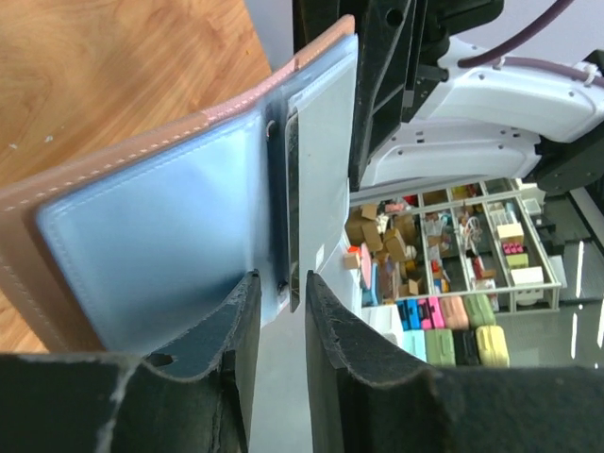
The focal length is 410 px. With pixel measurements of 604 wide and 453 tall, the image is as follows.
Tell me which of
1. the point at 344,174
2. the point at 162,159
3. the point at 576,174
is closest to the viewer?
the point at 162,159

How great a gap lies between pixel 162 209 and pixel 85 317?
0.106 feet

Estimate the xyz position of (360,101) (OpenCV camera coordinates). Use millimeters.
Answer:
(27, -58, 191)

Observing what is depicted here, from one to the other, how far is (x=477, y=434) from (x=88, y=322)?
0.309 ft

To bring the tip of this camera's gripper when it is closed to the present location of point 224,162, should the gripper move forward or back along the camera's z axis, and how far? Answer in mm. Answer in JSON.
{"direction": "back", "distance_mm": 40}

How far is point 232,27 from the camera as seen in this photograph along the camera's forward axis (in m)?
0.568

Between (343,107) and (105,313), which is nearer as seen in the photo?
(105,313)

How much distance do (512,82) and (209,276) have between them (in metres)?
0.351

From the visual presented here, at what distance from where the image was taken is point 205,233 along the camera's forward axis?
0.116 metres

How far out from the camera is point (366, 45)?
19.5 centimetres

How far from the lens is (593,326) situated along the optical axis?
4222 mm

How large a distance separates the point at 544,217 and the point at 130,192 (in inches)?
213.86

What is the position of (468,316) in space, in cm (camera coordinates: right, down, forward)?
(168.0, 91.2, 416.5)

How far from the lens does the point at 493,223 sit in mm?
4700

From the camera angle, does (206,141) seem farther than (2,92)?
No

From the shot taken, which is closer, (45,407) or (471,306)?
(45,407)

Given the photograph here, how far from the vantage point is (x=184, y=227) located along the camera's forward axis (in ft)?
0.359

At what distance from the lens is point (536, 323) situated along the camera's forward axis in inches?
171.94

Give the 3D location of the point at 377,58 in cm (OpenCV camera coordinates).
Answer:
(3.6, -7.9, 19.4)

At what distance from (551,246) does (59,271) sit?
206.02 inches

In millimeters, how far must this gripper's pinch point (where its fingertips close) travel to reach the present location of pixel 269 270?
6

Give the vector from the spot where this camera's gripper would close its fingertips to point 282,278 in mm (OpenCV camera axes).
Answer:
(-1, 2, 15)

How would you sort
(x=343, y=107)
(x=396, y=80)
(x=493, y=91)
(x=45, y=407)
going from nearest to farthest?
(x=45, y=407) → (x=343, y=107) → (x=396, y=80) → (x=493, y=91)

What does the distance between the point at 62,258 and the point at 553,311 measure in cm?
513.6

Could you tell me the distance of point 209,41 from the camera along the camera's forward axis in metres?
0.496

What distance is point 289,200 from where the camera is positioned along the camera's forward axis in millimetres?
136

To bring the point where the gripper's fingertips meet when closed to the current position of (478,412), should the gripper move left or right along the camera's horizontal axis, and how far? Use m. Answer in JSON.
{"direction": "right", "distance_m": 0.021}
